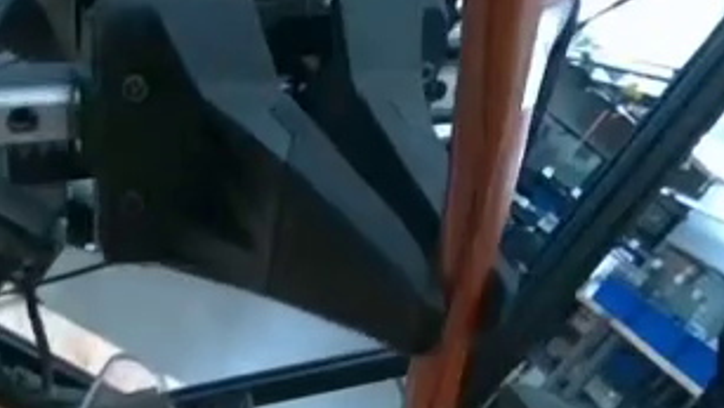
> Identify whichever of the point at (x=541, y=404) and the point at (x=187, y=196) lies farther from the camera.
the point at (x=187, y=196)
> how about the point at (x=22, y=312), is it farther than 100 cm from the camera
nope
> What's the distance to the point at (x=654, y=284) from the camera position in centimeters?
479.4 cm
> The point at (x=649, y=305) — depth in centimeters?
447.6 cm
